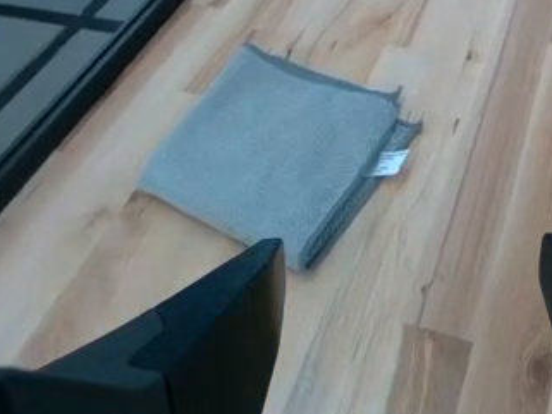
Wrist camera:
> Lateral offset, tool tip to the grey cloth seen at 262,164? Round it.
Left by 8 cm
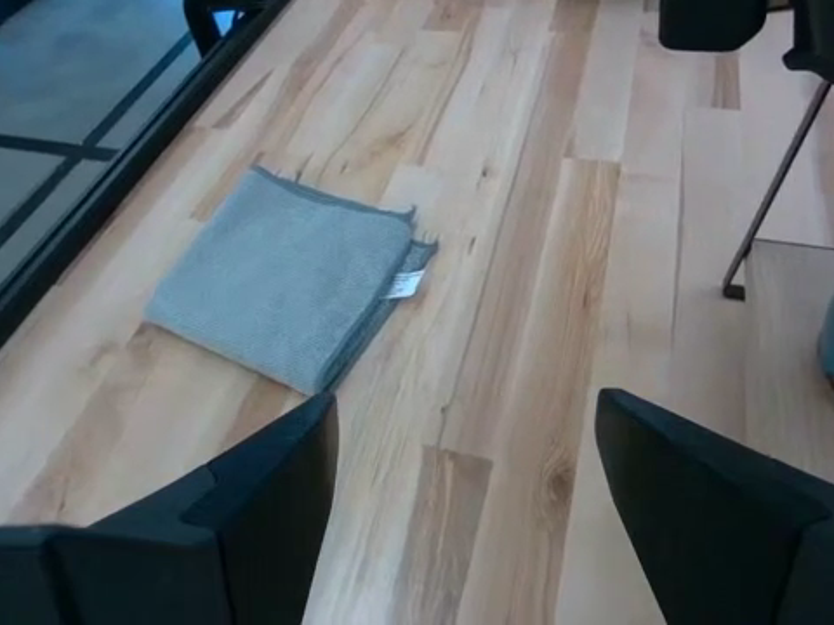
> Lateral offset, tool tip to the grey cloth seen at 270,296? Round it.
Left by 11 cm
